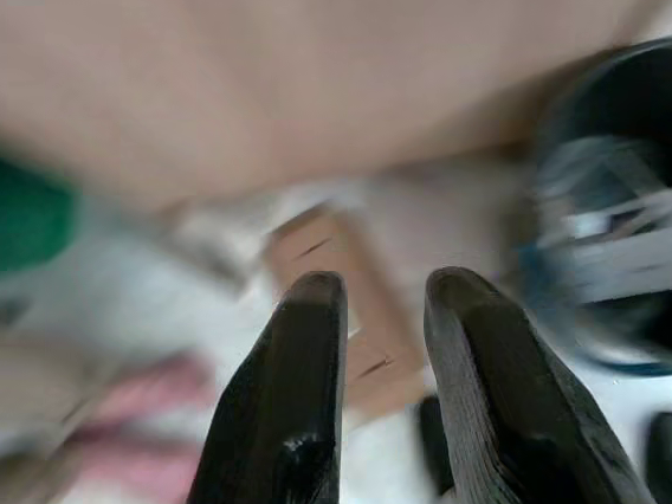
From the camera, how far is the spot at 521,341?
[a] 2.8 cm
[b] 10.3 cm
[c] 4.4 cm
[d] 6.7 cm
d
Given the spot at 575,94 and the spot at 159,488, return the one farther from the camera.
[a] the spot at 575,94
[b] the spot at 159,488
b
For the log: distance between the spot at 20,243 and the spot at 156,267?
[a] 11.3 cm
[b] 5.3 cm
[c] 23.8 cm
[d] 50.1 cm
c
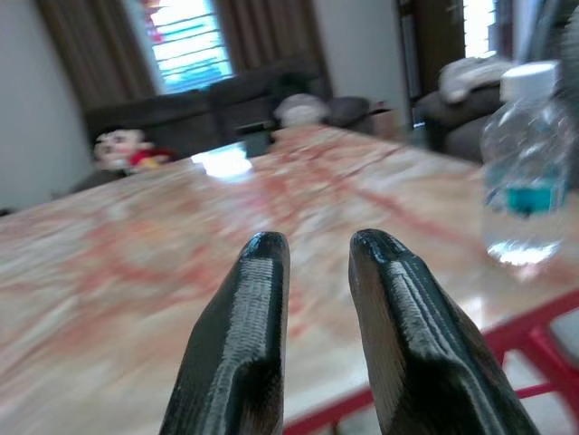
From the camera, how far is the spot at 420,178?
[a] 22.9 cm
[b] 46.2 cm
b
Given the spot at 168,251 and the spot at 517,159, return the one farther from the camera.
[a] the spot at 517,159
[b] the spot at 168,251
b
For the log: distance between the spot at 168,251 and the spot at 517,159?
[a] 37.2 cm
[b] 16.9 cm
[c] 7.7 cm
a
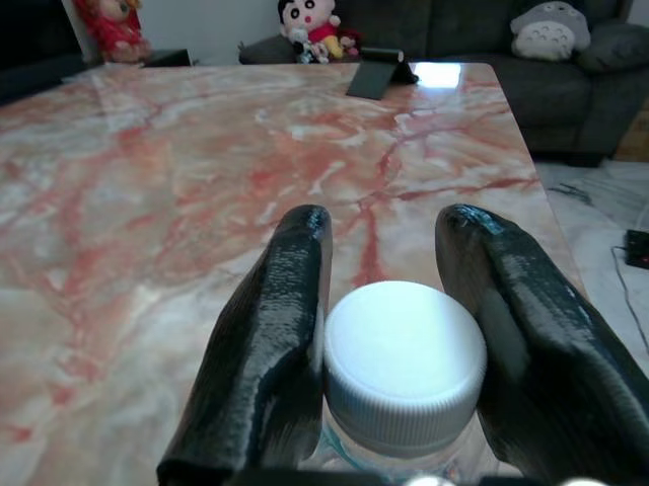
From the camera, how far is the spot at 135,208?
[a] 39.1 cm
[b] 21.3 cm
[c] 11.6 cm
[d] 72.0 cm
a
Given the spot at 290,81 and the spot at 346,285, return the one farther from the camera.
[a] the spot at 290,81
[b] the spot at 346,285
a
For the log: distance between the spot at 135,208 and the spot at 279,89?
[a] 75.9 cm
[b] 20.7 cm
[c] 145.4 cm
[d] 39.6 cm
d
